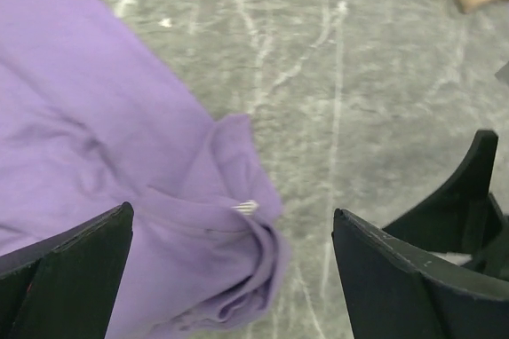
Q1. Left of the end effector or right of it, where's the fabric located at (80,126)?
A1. left

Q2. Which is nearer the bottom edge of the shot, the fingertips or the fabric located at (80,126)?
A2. the fingertips

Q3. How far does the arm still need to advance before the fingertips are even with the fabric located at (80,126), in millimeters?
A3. approximately 138 mm

